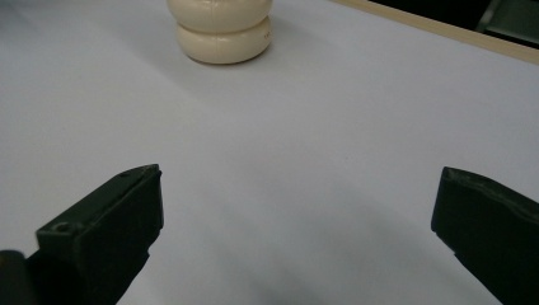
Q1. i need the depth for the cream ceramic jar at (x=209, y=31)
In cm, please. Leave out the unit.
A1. 25.3

